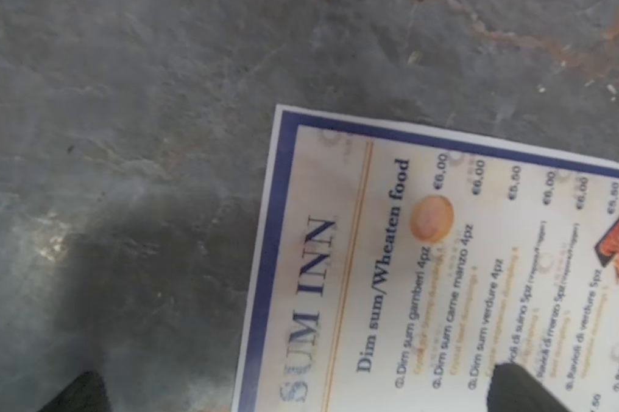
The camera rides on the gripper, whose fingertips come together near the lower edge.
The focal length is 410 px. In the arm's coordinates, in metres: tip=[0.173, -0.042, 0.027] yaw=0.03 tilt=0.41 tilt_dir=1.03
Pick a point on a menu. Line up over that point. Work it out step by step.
Menu: at (452, 253)
Spot straight below the gripper: (278, 352)
Offset right in the picture ≈ 0.052 m
Offset up in the picture ≈ 0.023 m
Picture right, in the arm's axes = (cos(yaw), sin(yaw)) = (cos(0.03), sin(0.03)) = (1.000, 0.030)
Picture up, in the arm's axes = (-sin(yaw), cos(yaw)) = (-0.030, 1.000)
Move = offset right × picture right + offset up × picture up = 0.052 × (1.000, 0.030) + 0.023 × (-0.030, 1.000) = (0.051, 0.025) m
Target = tip + move = (0.173, -0.042) + (0.051, 0.025) = (0.224, -0.017) m
Distance to move = √(0.051² + 0.025²) = 0.057 m
Lined up before the move (within 0.02 m)? 0.057 ≥ 0.02, so no
